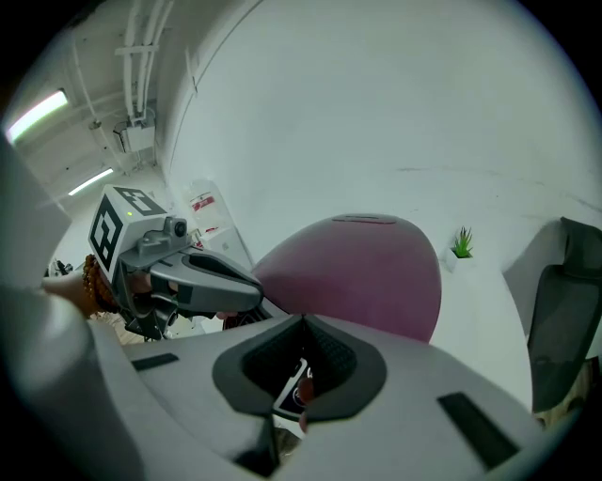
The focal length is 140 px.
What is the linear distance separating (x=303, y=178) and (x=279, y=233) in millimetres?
393

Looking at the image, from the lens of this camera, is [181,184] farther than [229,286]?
Yes

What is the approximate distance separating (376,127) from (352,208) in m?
0.29

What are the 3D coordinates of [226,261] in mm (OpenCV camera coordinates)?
(-88, 22, 152)

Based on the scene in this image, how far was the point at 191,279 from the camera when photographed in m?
0.10

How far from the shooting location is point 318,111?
1.304 feet

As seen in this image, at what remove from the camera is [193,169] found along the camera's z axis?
51.16 inches

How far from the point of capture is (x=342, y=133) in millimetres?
401

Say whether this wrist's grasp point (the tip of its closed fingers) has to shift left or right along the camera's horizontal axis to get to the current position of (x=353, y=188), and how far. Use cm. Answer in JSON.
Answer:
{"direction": "right", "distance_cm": 19.3}

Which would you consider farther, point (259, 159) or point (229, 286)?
point (259, 159)

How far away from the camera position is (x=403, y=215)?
41.5 centimetres

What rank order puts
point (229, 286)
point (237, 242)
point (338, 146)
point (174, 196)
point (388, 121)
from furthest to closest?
point (174, 196)
point (237, 242)
point (338, 146)
point (388, 121)
point (229, 286)

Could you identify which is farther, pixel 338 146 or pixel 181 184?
pixel 181 184

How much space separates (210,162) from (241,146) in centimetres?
53.6

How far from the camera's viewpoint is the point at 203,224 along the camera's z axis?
1.09 metres

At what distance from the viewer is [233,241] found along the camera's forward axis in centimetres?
123.3

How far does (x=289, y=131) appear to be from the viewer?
502mm

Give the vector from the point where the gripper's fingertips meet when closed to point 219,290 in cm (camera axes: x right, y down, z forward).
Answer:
(-6.3, -1.2, 0.1)

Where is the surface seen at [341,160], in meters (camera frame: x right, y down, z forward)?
(0.141, -0.292, 0.451)

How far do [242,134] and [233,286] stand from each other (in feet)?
2.88

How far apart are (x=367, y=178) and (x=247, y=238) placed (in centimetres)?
104.3

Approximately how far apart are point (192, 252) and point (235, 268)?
0.06 meters

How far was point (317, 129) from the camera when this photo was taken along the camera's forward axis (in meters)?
0.44

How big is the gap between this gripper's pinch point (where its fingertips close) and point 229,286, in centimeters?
6.0

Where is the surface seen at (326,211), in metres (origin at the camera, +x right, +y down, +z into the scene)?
(0.107, -0.132, 0.597)

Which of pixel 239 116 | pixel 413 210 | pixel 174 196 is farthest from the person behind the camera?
pixel 174 196
